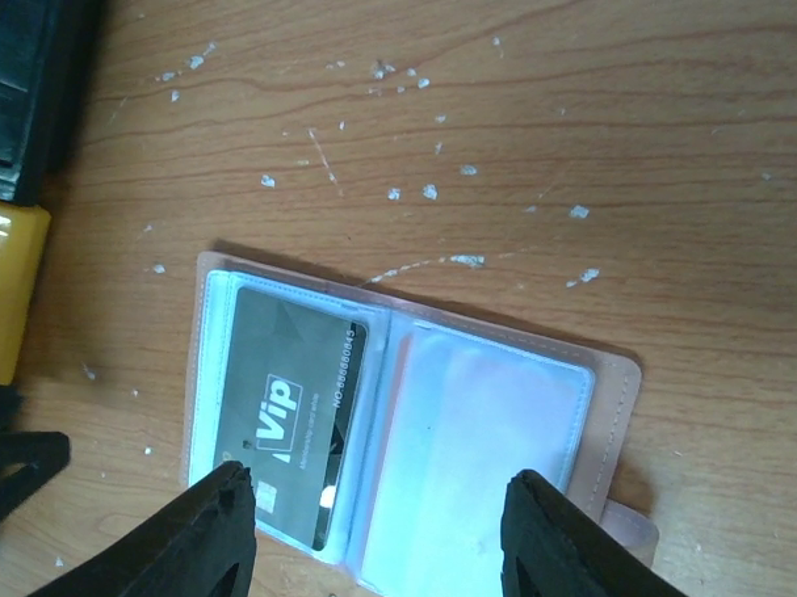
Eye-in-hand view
Q1. Is the arm lined up on the dark card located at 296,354, give or take 20mm? (Y/N)
A1. N

Q2. How far away from the fingertips is the card holder located at 384,416 (millimeters)?
A2. 72mm

Q3. Estimate how much forward motion is left before the fingertips come level with the dark card. (Unit: millimeters)
A3. 80mm

